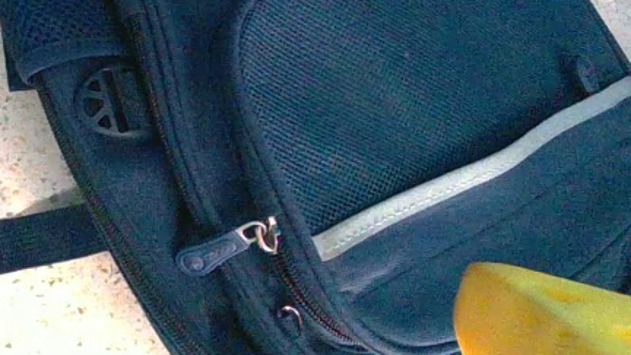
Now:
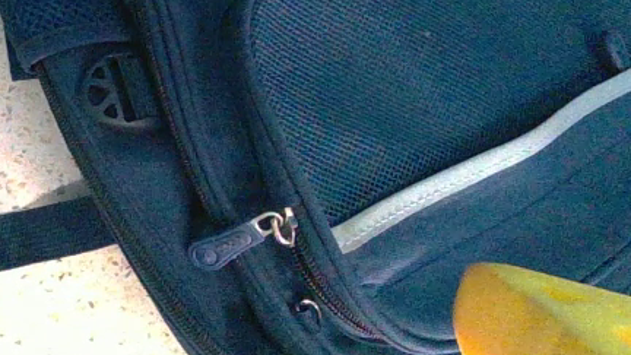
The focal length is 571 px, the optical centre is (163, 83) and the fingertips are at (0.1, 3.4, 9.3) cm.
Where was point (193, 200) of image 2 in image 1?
[181, 209]
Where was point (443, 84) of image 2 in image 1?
[421, 102]
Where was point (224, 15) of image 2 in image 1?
[214, 33]
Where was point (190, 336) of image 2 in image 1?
[176, 340]
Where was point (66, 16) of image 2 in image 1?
[64, 31]
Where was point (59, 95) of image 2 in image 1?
[55, 106]
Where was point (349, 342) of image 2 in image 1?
[328, 348]
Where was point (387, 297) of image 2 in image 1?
[365, 304]
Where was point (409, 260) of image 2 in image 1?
[387, 269]
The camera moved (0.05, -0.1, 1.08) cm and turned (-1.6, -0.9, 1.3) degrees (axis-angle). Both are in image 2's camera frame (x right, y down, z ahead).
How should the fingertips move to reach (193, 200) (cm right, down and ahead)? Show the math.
Same point in image 1: (181, 209)
Lens distortion: small
Without the rotation = (181, 209) rotated by (1.6, 0.9, -1.3) degrees = (193, 192)
Shift in y = 192 - 200 = -8 px, too small to triangulate
Estimated depth ≈ 21.0 cm
Right of the camera = (x - centre x) × depth / focal length = (193 - 163) × 21.0 / 571 = 1.1 cm
Down from the camera = (y - centre y) × depth / focal length = (200 - 83) × 21.0 / 571 = 4.3 cm
Offset = (right, down, depth) - fingertips = (1.1, 4.3, 21.0) - (0.1, 3.4, 9.3) = (1.0, 0.9, 11.7) cm
Between the fingers? no
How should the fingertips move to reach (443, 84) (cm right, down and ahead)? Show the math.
Same point in image 1: (421, 102)
Lens distortion: small
Without the rotation = (421, 102) rotated by (1.6, 0.9, -1.3) degrees = (432, 80)
Shift in x = 432 - 443 = -11 px
Pixels from centre = 432 - 163 = 269 px
Depth = (focal length × move right - pixels from centre × move ahead) / shift = (571 × 0.05 - 269 × 1.08) / (-11) = (28.55 - 290.52) / (-11) = -261.97 / (-11) = 23.8 cm
Right of the camera = (x - centre x) × depth / focal length = (443 - 163) × 23.8 / 571 = 11.7 cm
Down from the camera = (y - centre y) × depth / focal length = (84 - 83) × 23.8 / 571 = 0.0 cm
Offset = (right, down, depth) - fingertips = (11.7, 0.0, 23.8) - (0.1, 3.4, 9.3) = (11.6, -3.4, 14.5) cm
Between the fingers? no
